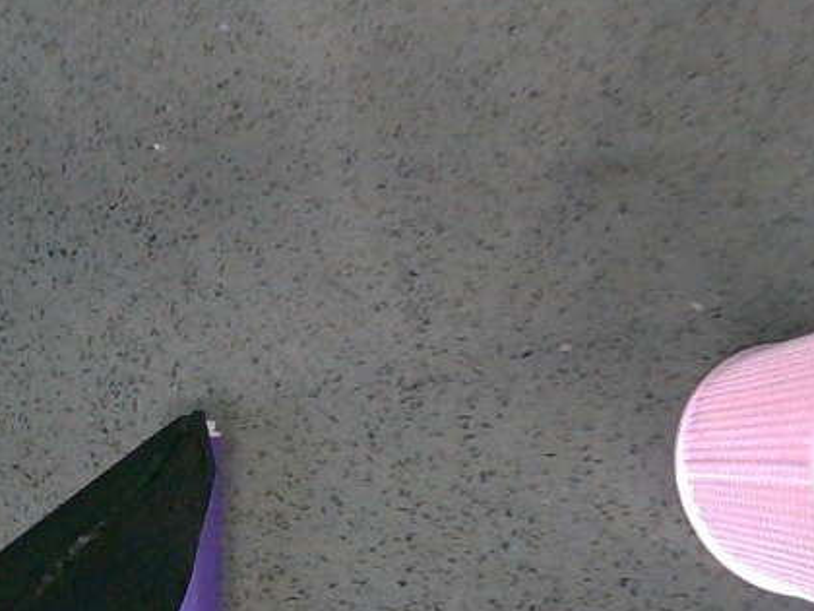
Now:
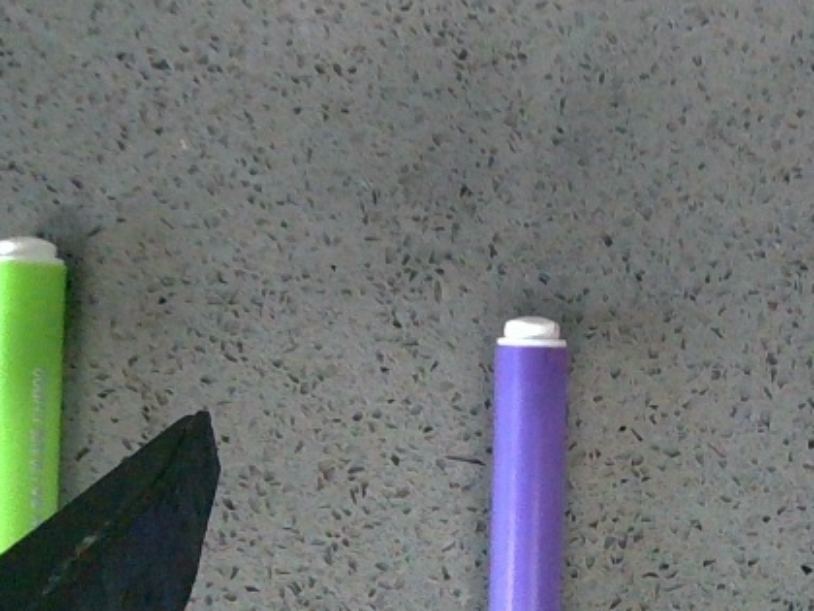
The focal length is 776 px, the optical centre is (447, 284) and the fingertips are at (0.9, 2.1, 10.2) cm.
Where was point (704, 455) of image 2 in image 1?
[326, 506]
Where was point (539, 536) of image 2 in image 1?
[201, 575]
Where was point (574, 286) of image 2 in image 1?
[232, 393]
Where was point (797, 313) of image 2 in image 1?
[388, 401]
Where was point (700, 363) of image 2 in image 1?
[321, 441]
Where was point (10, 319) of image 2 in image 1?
out of view
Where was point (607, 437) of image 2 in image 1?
[257, 500]
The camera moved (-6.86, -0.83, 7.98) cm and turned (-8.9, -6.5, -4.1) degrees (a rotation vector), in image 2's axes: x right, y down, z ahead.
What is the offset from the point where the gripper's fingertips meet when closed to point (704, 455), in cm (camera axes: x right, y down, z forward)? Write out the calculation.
Same point in image 1: (326, 506)
Lens distortion: small
Corrected for the turn = (326, 506) rotated by (8.9, 6.5, 4.1) degrees = (407, 373)
Parallax in x = 407 − 704 = -297 px
Pixels from centre = 407 − 447 = -40 px
Depth = (focal length × move right − pixels from centre × move ahead) ÷ parallax = (776 × (-6.86) − (-40) × 7.98) ÷ (-297) = (-5323.36 − (-319.2)) ÷ (-297) = -5004.16 ÷ (-297) = 16.8 cm
Right of the camera = (x − centre x) × depth ÷ focal length = (704 − 447) × 16.8 ÷ 776 = 5.6 cm
Down from the camera = (y − centre y) × depth ÷ focal length = (455 − 284) × 16.8 ÷ 776 = 3.7 cm
Offset = (right, down, depth) − fingertips = (5.6, 3.7, 16.8) − (0.9, 2.1, 10.2) = (4.7, 1.6, 6.6) cm
Would closing now pinch that exact spot? no
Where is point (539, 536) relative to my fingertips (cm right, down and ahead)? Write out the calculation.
Same point in image 1: (201, 575)
Lens distortion: small
Corrected for the turn = (201, 575) rotated by (8.9, 6.5, 4.1) degrees = (289, 424)
Parallax in x = 289 − 539 = -250 px
Pixels from centre = 289 − 447 = -158 px
Depth = (focal length × move right − pixels from centre × move ahead) ÷ parallax = (776 × (-6.86) − (-158) × 7.98) ÷ (-250) = (-5323.36 − (-1260.84)) ÷ (-250) = -4062.52 ÷ (-250) = 16.3 cm
Right of the camera = (x − centre x) × depth ÷ focal length = (539 − 447) × 16.3 ÷ 776 = 1.9 cm
Down from the camera = (y − centre y) × depth ÷ focal length = (536 − 284) × 16.3 ÷ 776 = 5.3 cm
Offset = (right, down, depth) − fingertips = (1.9, 5.3, 16.3) − (0.9, 2.1, 10.2) = (1.0, 3.2, 6.1) cm
Would closing now pinch that exact spot? no
